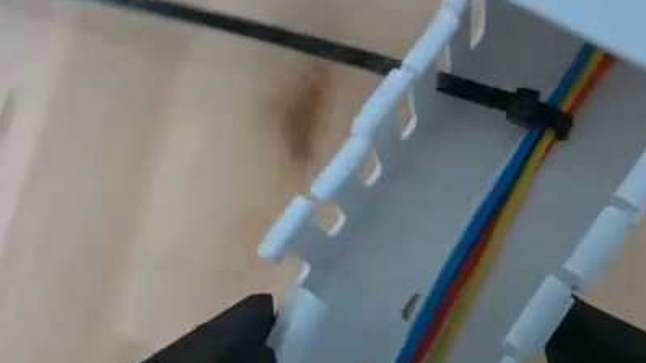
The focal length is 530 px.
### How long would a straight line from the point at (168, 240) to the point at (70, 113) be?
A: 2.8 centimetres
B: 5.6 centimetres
B

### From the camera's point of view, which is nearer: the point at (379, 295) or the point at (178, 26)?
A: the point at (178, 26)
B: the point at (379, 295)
B

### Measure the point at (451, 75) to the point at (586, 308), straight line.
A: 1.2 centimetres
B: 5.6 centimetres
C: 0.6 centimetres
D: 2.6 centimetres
B

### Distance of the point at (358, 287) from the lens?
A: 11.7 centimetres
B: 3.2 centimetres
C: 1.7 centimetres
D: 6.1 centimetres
A

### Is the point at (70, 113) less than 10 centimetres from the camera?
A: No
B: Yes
A

